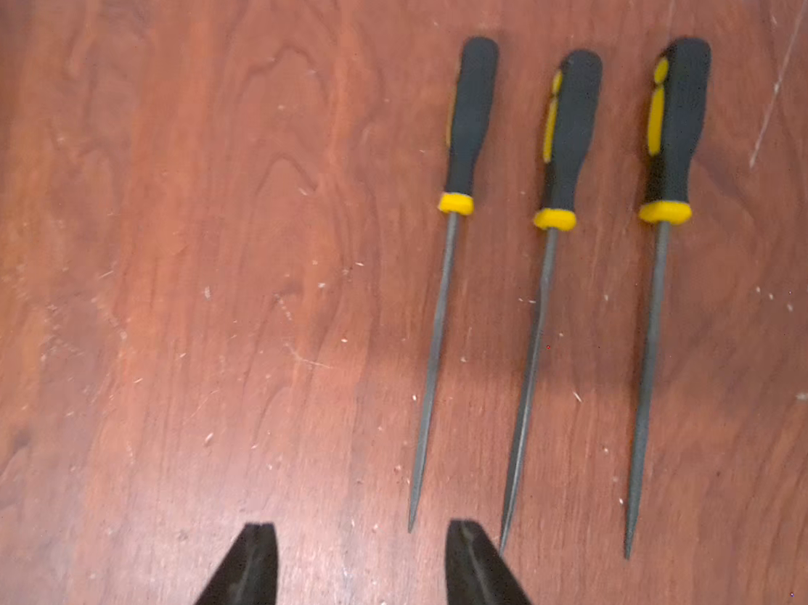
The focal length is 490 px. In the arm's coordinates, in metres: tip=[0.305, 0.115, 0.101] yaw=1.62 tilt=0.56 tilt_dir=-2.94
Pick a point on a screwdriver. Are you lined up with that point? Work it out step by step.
Screwdriver: pixel (569, 125)
Going straight down, the gripper lands at: (390, 439)
Gap right in the picture ~ 0.065 m
Gap up in the picture ~ 0.109 m
Picture right, in the arm's axes = (cos(yaw), sin(yaw)) = (cos(1.62), sin(1.62)) = (-0.049, 0.999)
Picture up, in the arm's axes = (-sin(yaw), cos(yaw)) = (-0.999, -0.049)
Move = gap right * picture right + gap up * picture up = 0.065 * (-0.049, 0.999) + 0.109 * (-0.999, -0.049) = (-0.112, 0.060) m
New position = tip + move = (0.305, 0.115) + (-0.112, 0.060) = (0.193, 0.175) m
Distance to move = sqrt((-0.112)**2 + 0.060**2) = 0.127 m
Lined up (within 0.02 m)? 0.127 >= 0.02, so no
